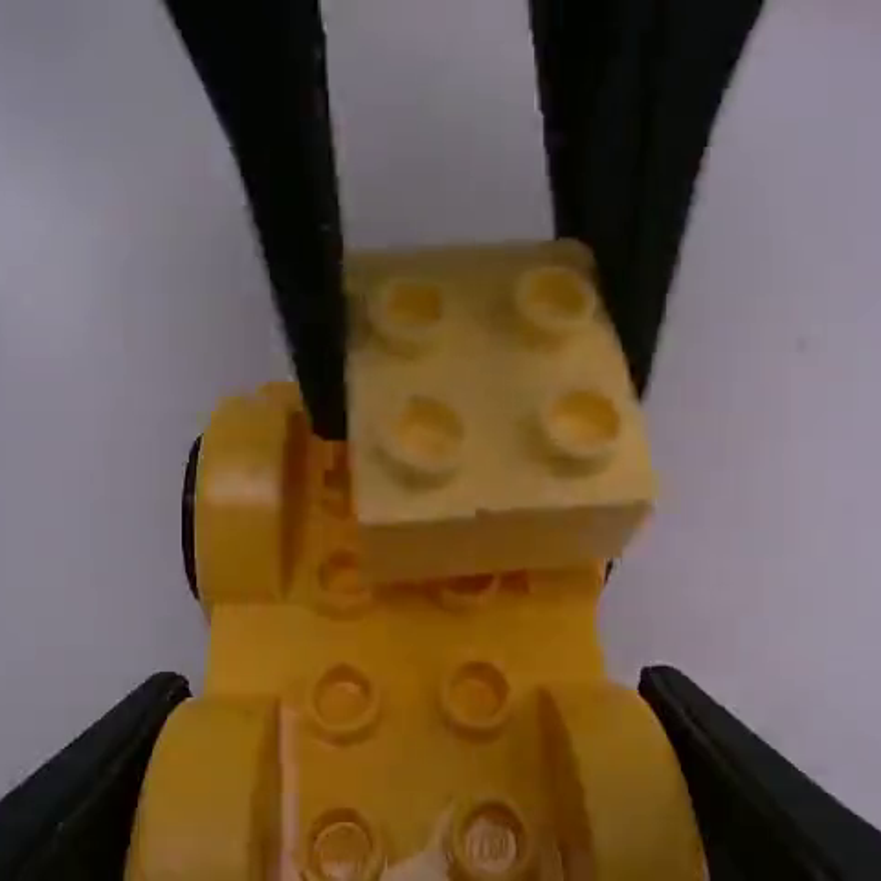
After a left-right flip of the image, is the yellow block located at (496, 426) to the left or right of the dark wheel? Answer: Left
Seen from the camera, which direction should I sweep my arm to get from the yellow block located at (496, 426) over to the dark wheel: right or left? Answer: Left
